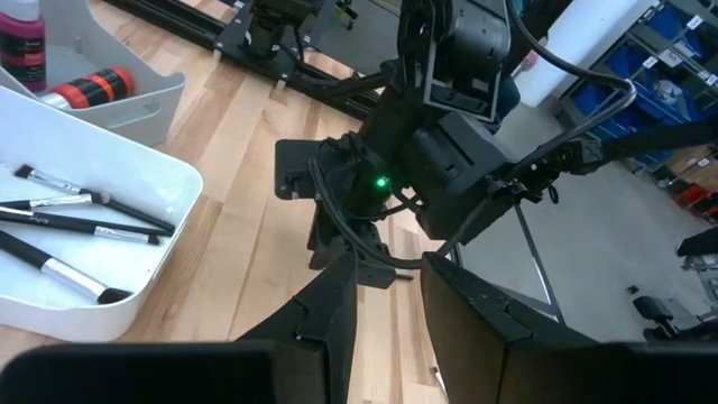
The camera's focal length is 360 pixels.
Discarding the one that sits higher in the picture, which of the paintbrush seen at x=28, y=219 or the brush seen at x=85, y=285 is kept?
the brush

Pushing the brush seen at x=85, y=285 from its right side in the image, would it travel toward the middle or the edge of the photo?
the edge

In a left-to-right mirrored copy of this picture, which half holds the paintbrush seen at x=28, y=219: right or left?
right

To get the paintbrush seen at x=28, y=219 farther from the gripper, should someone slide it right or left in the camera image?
left

